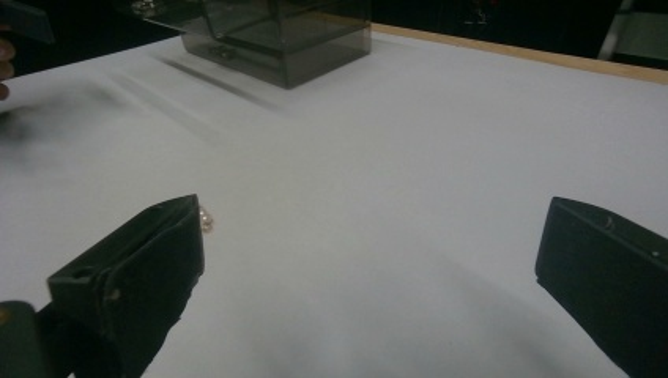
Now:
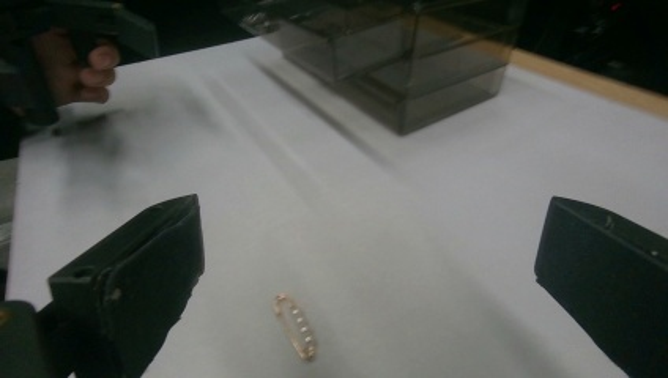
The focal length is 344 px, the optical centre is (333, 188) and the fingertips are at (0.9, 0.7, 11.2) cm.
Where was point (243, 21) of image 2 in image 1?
[132, 7]
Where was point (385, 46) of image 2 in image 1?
[254, 12]
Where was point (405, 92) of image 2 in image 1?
[281, 48]
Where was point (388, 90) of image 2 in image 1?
[267, 51]
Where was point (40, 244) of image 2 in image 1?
out of view
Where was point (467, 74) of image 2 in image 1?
[335, 34]
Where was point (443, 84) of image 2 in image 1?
[315, 41]
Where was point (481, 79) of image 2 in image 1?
[351, 40]
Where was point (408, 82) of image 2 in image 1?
[281, 40]
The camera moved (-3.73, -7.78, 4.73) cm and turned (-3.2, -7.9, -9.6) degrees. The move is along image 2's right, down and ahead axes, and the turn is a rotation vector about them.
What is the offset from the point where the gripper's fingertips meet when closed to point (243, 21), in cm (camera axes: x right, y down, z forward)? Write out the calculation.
Match in image 1: (132, 7)
Lens distortion: small
Corrected for the turn = (132, 7) rotated by (3.2, 7.9, 9.6) degrees = (218, -33)
Parallax in y = -33 − 21 = -54 px
Pixels from centre = -33 − 188 = -221 px
Depth = (focal length × move down − pixels from centre × move ahead) ÷ parallax = (344 × (-7.78) − (-221) × 4.73) ÷ (-54) = (-2676.32 − (-1045.33)) ÷ (-54) = -1630.99 ÷ (-54) = 30.2 cm
Right of the camera ≈ -8.0 cm
Down from the camera ≈ -14.8 cm
Offset = (right, down, depth) − fingertips = (-8.0, -14.8, 30.2) − (0.9, 0.7, 11.2) = (-8.9, -15.5, 19.0) cm
Between the fingers? no
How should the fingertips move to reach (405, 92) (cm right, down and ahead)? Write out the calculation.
Match in image 1: (281, 48)
Lens distortion: small
Corrected for the turn = (281, 48) rotated by (3.2, 7.9, 9.6) degrees = (354, 23)
Parallax in y = 23 − 92 = -69 px
Pixels from centre = 23 − 188 = -165 px
Depth = (focal length × move down − pixels from centre × move ahead) ÷ parallax = (344 × (-7.78) − (-165) × 4.73) ÷ (-69) = (-2676.32 − (-780.45)) ÷ (-69) = -1895.87 ÷ (-69) = 27.5 cm
Right of the camera = (x − centre x) × depth ÷ focal length = (405 − 333) × 27.5 ÷ 344 = 5.8 cm
Down from the camera = (y − centre y) × depth ÷ focal length = (92 − 188) × 27.5 ÷ 344 = -7.7 cm
Offset = (right, down, depth) − fingertips = (5.8, -7.7, 27.5) − (0.9, 0.7, 11.2) = (4.9, -8.4, 16.3) cm
Between the fingers? no
